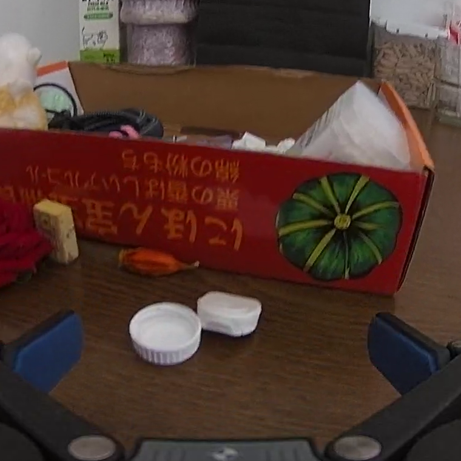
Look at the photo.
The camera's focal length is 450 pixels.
Pushing it toward the image centre, which direction does the dried orange bud go: left or right? Return JSON.
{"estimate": "right"}
Shove the small white bottle cap at <166, 330> toward the yellow eraser block at <55, 218>: does it go right or left in this picture? Return JSON.
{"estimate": "left"}
If the yellow eraser block at <55, 218> and the dried orange bud traded places, would the dried orange bud then be on the left or right of the yellow eraser block at <55, 218> in the photo? Return JSON.
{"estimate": "left"}
